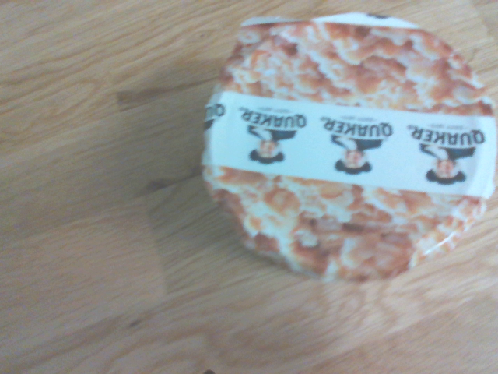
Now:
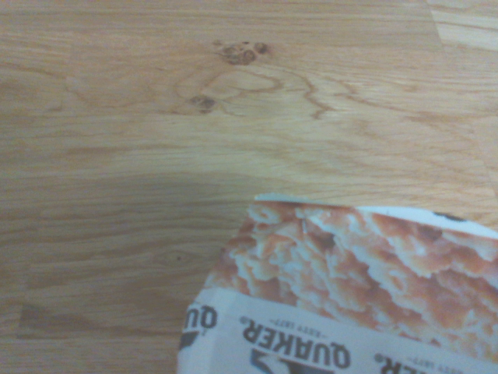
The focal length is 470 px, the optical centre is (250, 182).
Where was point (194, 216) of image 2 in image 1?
[202, 7]
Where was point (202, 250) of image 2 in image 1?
[216, 25]
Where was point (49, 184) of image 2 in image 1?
[97, 21]
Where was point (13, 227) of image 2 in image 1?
[88, 54]
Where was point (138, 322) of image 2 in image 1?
[191, 79]
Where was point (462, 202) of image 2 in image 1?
out of view
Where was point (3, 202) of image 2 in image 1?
[74, 42]
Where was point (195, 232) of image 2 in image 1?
[207, 16]
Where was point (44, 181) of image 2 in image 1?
[94, 21]
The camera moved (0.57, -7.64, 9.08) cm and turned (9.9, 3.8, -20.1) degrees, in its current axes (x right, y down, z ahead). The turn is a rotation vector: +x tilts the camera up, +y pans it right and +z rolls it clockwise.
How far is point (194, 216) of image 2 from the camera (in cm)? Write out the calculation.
In image 1: (202, 7)
Lens distortion: small
With the camera's turn undone = (202, 7) rotated by (-9.9, -3.8, 20.1) degrees = (221, 82)
Disparity in y = 82 - 216 = -134 px
Pixels from centre = 82 - 182 = -100 px
Depth = (focal length * move down - pixels from centre * move ahead) / disparity = (470 * (-7.64) - (-100) * 9.08) / (-134) = (-3590.8 - (-908)) / (-134) = -2682.8 / (-134) = 20.0 cm
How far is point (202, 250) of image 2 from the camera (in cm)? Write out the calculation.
In image 1: (216, 25)
Lens distortion: small
With the camera's turn undone = (216, 25) rotated by (-9.9, -3.8, 20.1) degrees = (227, 102)
Disparity in y = 102 - 250 = -148 px
Pixels from centre = 102 - 182 = -80 px
Depth = (focal length * move down - pixels from centre * move ahead) / disparity = (470 * (-7.64) - (-80) * 9.08) / (-148) = (-3590.8 - (-726.4)) / (-148) = -2864.4 / (-148) = 19.4 cm
